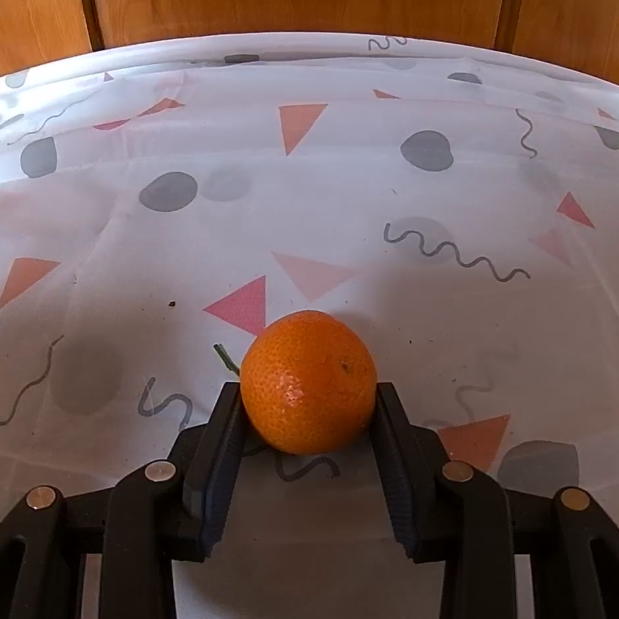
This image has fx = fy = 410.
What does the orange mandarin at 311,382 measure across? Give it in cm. 3.7 cm
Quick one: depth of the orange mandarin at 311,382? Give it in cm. 9.8 cm
